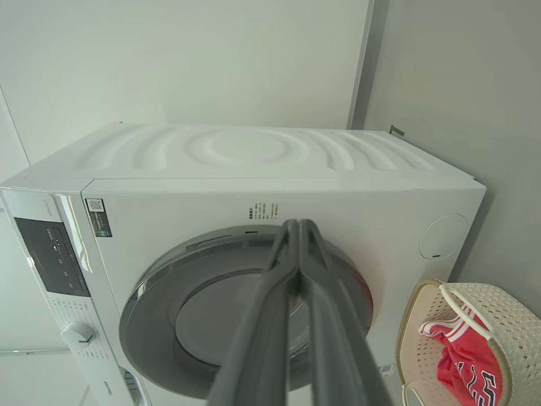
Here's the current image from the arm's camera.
Based on the photo, is the white dial narrow enough to grip with fingers that open to 0.03 m? Write 1 for yes and 0 for no.

0

With the white dial as the goal, is the required motion of the basket at <526, 347> to the left or to the right in the image?

left

